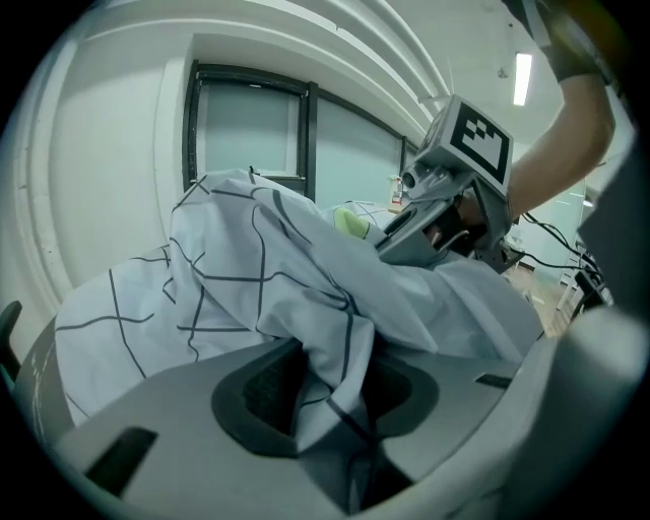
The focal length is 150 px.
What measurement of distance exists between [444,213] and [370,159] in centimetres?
191.4

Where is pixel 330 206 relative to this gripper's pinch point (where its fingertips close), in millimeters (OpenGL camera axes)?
(75, 557, -1365)

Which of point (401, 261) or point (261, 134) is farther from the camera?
point (261, 134)

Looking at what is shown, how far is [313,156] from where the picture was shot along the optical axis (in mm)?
1106

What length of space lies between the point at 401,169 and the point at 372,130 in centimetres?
83.0

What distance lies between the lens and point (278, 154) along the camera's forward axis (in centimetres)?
103.5

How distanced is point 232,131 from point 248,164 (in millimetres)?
259

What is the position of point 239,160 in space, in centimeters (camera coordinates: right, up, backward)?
(-58.0, 67.5, -89.3)

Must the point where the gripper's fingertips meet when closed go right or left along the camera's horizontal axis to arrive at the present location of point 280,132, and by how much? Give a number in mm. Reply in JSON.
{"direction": "left", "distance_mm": 325}

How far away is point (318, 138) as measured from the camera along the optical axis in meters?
1.133

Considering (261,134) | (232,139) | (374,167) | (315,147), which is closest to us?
(232,139)

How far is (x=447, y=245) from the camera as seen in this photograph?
0.356ft

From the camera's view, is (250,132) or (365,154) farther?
(365,154)

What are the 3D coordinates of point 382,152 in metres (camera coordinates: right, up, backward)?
(0.774, 1.346, -1.675)

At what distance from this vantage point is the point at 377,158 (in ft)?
5.439

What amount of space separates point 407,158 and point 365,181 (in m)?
1.188

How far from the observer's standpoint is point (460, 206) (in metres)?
0.098

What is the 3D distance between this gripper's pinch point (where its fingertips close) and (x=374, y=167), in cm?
203.9

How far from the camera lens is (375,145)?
155.9 cm

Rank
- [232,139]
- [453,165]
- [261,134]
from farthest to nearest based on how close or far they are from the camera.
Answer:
[261,134], [232,139], [453,165]

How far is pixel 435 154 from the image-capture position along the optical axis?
0.309 feet

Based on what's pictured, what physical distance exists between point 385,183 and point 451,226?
219.9 centimetres

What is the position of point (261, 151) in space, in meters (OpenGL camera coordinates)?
(-0.445, 0.776, -0.954)

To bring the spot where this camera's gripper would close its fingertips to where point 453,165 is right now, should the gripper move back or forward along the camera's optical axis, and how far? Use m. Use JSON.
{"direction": "back", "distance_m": 0.023}

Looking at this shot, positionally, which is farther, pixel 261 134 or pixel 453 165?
pixel 261 134

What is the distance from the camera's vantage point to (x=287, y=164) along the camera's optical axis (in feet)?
3.638

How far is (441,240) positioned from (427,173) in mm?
71
